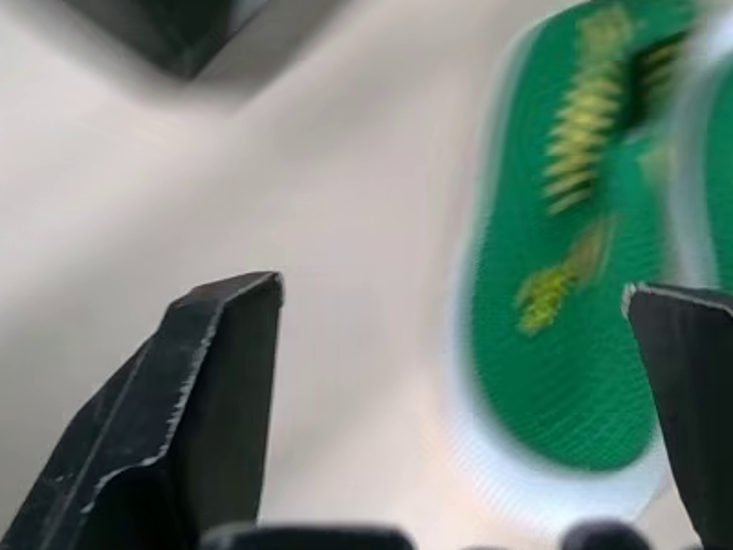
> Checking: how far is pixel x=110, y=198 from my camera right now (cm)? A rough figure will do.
23 cm from the camera.
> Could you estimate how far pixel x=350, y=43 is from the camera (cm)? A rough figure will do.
Its depth is about 25 cm.
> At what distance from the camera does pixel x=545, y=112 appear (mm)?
Roughly 237 mm.
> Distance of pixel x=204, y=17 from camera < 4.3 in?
no
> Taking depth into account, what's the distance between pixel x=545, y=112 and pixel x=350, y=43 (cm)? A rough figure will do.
roughly 7 cm
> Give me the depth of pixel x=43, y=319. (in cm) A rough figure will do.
22 cm or so.
